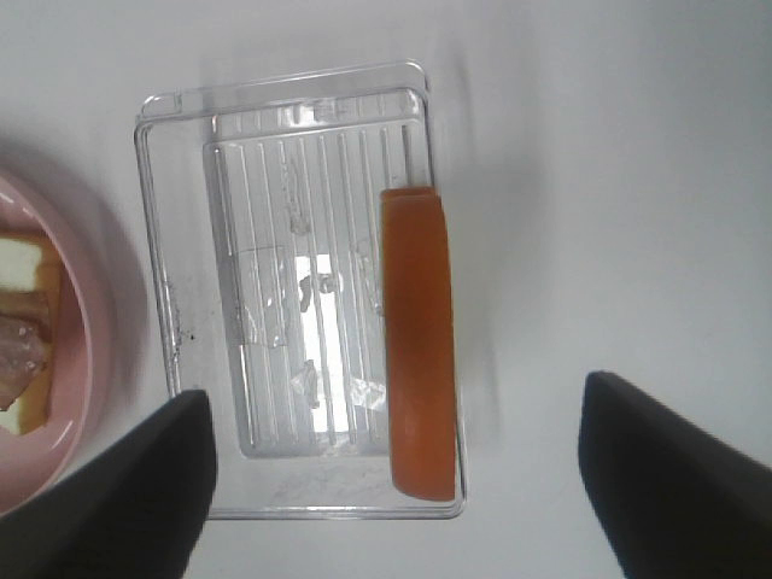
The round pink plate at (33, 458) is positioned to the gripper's left.
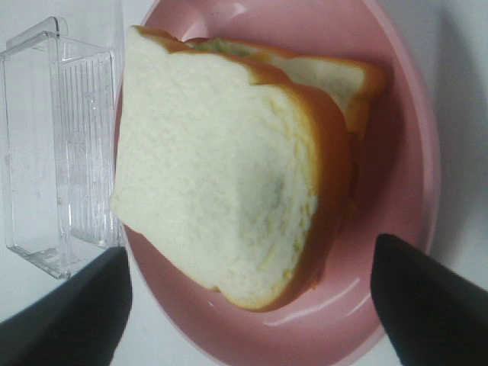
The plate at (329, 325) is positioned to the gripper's right.
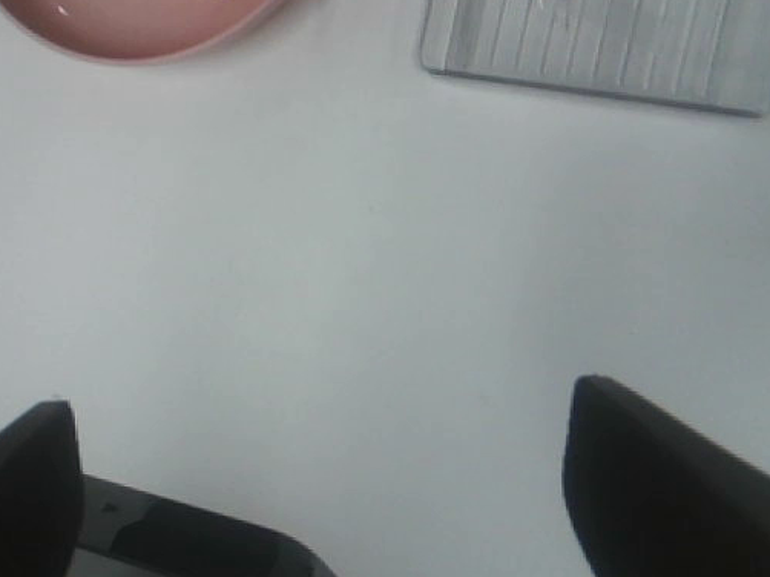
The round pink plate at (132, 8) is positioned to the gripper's left.
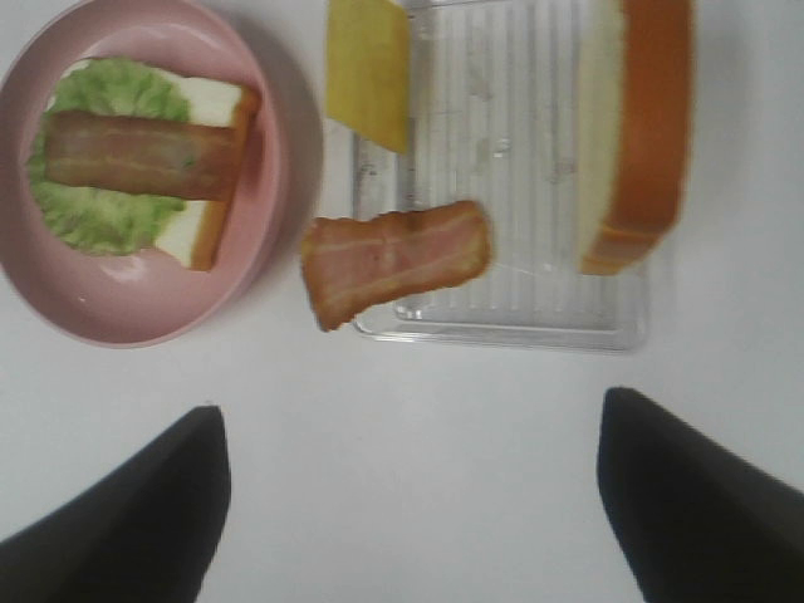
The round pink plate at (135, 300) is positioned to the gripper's left.
